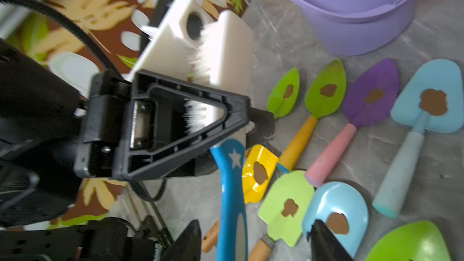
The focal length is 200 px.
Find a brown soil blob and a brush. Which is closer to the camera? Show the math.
Brown soil blob: at (432, 97), depth: about 26.1 cm
Brush: at (220, 61), depth: about 13.4 cm
Depths: 13.4 < 26.1
Closer: brush
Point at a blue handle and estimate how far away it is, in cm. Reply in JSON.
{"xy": [228, 153], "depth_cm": 12.7}
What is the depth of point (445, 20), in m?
0.305
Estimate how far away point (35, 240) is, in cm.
28.9
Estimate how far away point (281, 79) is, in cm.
44.4
